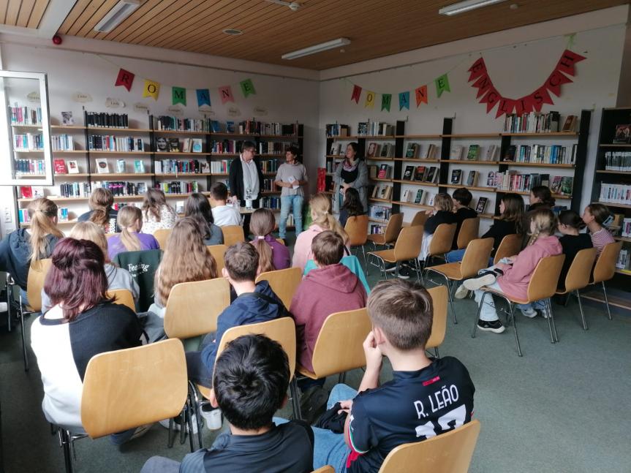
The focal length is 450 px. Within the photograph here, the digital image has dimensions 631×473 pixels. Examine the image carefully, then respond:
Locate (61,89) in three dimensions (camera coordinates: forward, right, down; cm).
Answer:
(709, -398, -230)

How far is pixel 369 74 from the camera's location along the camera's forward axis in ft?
28.3

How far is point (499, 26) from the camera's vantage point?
20.1 feet

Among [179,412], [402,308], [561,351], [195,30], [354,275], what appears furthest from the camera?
[195,30]

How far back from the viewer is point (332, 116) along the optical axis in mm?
9641

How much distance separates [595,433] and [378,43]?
6165 mm

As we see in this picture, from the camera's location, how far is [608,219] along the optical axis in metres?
4.95

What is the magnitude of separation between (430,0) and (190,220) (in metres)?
3.81

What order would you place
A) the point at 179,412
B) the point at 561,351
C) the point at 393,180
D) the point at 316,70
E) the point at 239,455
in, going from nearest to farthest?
1. the point at 239,455
2. the point at 179,412
3. the point at 561,351
4. the point at 393,180
5. the point at 316,70

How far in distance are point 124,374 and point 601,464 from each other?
2531 millimetres

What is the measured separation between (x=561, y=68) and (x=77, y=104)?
7.09 m

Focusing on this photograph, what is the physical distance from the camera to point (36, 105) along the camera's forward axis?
6.75 meters

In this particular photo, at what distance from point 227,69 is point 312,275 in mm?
7076

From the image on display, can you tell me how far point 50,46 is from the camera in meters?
6.86

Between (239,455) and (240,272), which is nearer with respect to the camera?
(239,455)

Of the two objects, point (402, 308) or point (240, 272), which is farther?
point (240, 272)

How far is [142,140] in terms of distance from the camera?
7.83 metres

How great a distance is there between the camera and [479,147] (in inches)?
269

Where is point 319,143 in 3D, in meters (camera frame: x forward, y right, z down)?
(10.05, 0.08, -2.06)

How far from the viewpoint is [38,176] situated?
652cm

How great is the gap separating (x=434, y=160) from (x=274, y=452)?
673 centimetres

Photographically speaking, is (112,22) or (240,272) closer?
(240,272)

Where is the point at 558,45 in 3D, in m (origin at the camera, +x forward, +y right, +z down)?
(5.79, 3.10, -2.44)
